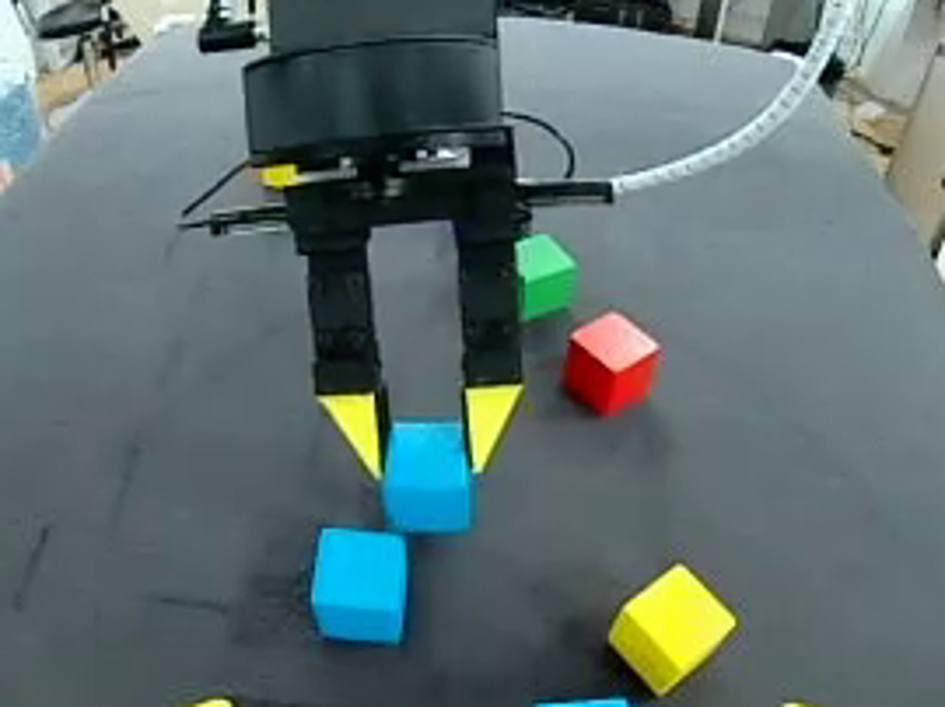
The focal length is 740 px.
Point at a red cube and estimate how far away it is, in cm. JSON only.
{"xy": [614, 358], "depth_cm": 32.1}
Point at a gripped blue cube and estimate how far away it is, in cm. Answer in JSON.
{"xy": [425, 467], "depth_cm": 26.7}
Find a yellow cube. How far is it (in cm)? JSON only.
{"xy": [666, 631], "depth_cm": 24.3}
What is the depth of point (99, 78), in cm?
206.7
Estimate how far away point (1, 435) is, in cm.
30.6
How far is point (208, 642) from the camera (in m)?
0.257
